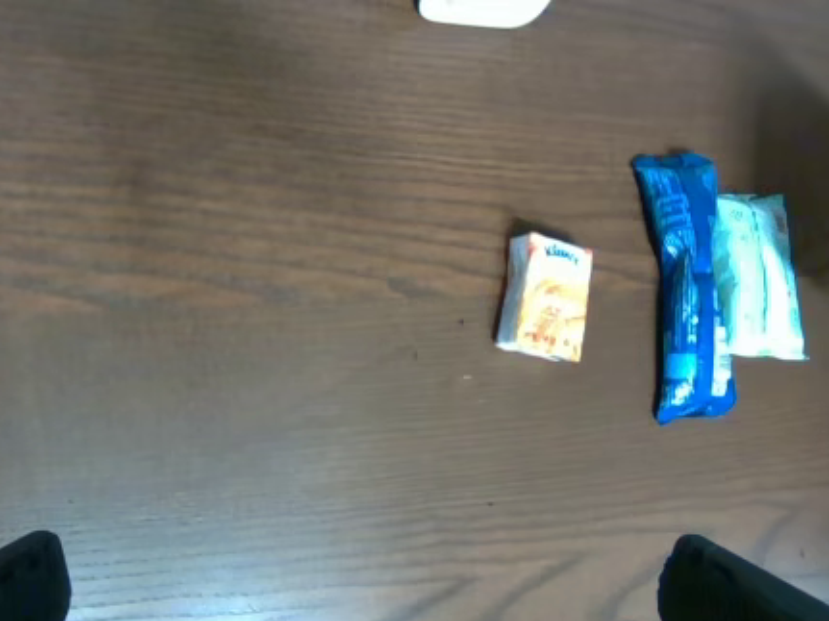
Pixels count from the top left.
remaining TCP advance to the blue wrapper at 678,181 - 38.1 cm.
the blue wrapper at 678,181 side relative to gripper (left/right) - Right.
